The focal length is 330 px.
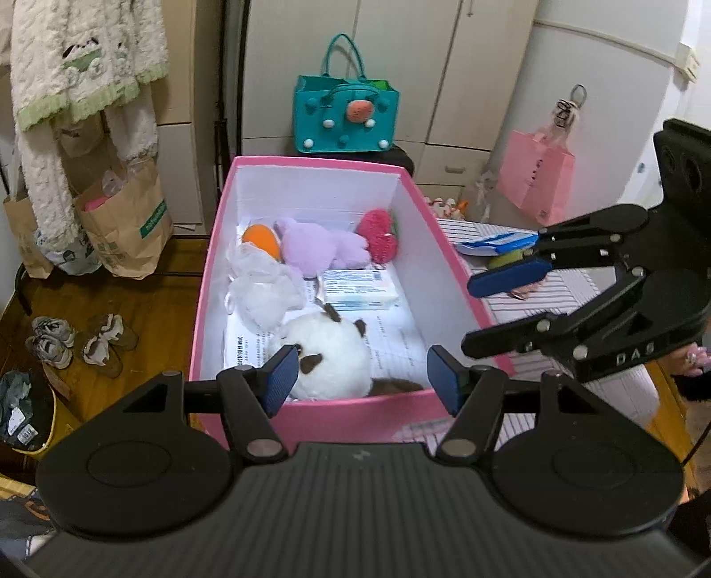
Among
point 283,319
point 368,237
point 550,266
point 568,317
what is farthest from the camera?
point 368,237

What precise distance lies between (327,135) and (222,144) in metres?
0.536

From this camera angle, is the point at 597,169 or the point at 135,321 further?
the point at 135,321

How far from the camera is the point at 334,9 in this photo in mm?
755

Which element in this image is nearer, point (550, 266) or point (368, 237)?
point (550, 266)

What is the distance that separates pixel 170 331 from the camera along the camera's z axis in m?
0.988

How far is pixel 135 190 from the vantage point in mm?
822

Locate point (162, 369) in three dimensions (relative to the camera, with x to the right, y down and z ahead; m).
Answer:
(-0.626, 0.302, 0.892)

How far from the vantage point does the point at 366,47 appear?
873 mm

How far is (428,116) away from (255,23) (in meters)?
0.695

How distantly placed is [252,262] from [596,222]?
0.292m

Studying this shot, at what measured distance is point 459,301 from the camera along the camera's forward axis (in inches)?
10.60

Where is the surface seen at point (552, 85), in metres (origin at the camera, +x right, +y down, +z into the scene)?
(0.711, -0.695, 0.923)

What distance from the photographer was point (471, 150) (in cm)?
127.1

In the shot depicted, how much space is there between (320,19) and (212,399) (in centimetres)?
105.1

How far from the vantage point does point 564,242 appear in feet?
0.606

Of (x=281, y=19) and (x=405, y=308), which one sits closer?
(x=405, y=308)

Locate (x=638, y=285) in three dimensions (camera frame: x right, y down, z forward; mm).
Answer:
(142, 6, 124)

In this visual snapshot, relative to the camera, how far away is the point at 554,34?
32.89 inches

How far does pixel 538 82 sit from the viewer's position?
0.983 metres

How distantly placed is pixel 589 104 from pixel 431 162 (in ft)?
2.218

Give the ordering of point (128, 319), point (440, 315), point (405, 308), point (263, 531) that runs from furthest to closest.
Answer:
point (128, 319) > point (405, 308) > point (440, 315) > point (263, 531)

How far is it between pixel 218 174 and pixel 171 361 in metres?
0.757
